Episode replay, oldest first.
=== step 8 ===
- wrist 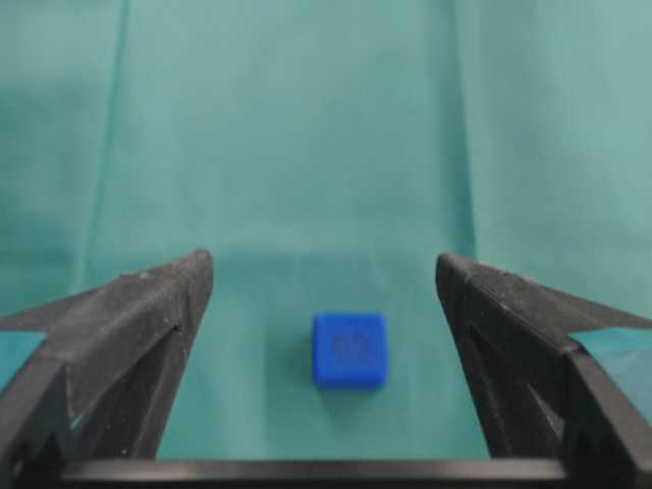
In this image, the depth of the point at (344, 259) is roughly 396 mm.
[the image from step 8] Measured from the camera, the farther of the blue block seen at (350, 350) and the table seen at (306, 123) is the table.
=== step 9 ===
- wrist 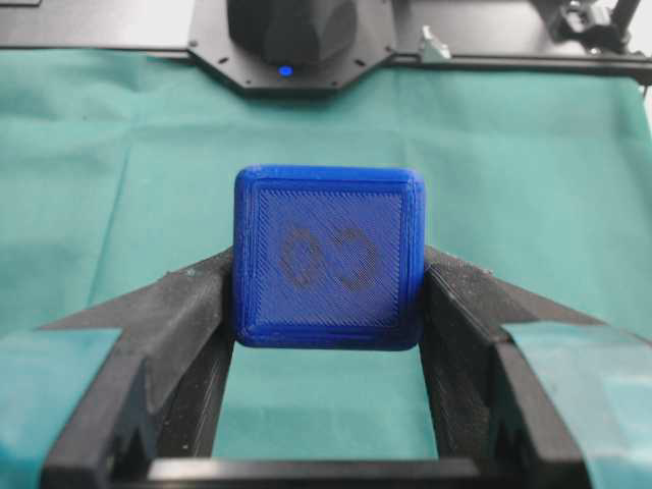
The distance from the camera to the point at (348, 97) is 594 mm.
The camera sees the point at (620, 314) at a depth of 465 mm.
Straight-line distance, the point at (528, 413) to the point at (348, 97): 528 mm.
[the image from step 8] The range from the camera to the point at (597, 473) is 86 mm.
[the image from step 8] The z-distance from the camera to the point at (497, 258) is 394 mm.
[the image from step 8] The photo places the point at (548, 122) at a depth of 423 mm.
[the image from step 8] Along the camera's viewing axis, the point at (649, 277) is 388 mm out.
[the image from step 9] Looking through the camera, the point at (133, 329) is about 102 mm away.
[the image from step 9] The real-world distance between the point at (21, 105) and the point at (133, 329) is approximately 543 mm.
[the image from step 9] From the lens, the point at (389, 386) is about 426 mm away.
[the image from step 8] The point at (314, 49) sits 445 mm from the camera.
